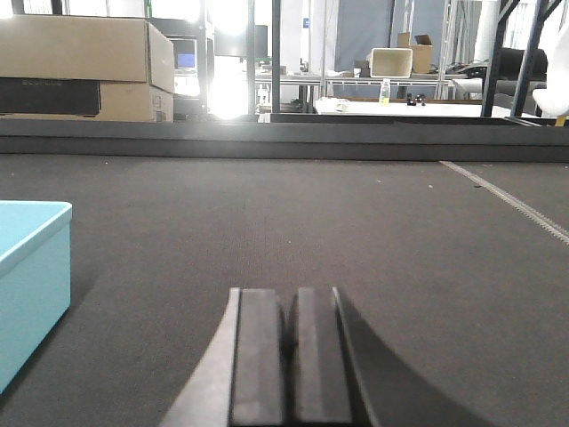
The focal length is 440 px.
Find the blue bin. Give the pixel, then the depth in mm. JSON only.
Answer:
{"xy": [31, 285], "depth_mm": 333}

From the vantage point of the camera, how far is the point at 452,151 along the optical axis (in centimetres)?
100.4

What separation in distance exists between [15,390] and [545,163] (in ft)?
3.563

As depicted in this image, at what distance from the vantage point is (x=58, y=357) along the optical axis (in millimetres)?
343

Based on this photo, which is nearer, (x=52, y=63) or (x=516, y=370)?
(x=516, y=370)

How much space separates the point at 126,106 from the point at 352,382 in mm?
962

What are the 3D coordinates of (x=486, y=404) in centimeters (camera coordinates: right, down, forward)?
(14.3, 14.5, 31.2)

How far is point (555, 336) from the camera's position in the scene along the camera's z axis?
38.8 centimetres

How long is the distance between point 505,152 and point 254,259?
0.756 meters

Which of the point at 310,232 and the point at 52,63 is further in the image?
the point at 52,63

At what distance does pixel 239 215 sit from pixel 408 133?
500mm

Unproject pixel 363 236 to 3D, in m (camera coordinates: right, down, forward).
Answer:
(0.106, 0.050, 0.587)

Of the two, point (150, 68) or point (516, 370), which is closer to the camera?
point (516, 370)

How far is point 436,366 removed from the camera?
13.66 inches

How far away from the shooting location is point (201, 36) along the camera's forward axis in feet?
5.264

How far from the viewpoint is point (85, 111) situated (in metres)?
0.944

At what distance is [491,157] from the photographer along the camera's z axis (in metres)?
1.014

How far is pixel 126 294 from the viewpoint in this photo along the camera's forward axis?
0.434 m
